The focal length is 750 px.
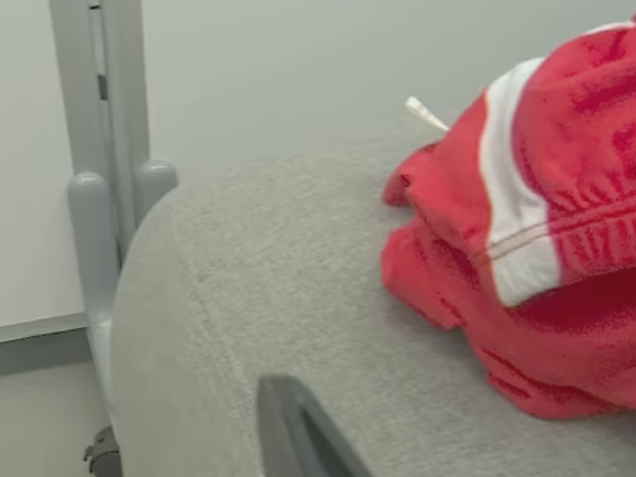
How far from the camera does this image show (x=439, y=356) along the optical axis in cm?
28.9

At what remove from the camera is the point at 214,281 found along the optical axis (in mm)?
367

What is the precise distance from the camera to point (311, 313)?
324 millimetres

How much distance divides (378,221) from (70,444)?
0.464 metres

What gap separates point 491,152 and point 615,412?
88 millimetres

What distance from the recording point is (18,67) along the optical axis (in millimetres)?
634

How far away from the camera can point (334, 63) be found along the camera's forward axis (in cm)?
75.3

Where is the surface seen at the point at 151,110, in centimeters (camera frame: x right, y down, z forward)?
(-15.2, -12.0, 70.0)

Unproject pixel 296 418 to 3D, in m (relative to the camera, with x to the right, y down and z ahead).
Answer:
(-0.003, 0.024, 0.103)

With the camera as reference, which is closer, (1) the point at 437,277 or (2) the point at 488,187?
(2) the point at 488,187

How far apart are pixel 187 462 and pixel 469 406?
0.372 feet

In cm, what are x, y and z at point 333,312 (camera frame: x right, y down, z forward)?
(0.5, 3.1, 32.1)

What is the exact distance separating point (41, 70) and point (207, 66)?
150 millimetres

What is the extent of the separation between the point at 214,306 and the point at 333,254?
0.189 feet

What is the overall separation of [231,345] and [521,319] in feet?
0.398

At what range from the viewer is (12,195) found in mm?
681

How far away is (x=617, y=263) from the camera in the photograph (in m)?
0.227

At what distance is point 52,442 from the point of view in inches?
27.22

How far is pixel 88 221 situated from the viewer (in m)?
0.711
